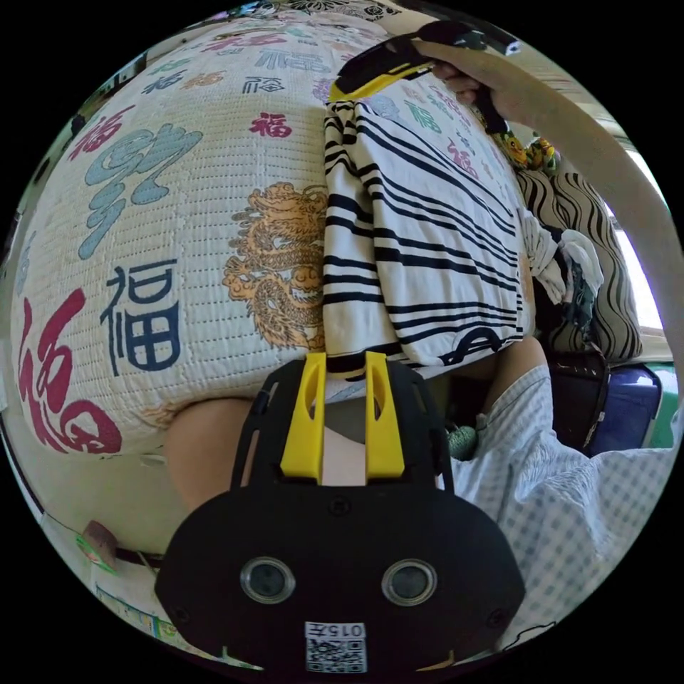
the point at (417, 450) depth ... 66 millimetres
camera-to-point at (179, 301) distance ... 137 millimetres
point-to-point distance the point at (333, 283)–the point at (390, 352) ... 108 millimetres
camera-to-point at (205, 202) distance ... 140 millimetres
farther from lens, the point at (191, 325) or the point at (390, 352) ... the point at (390, 352)
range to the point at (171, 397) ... 136 millimetres
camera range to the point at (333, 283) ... 186 millimetres
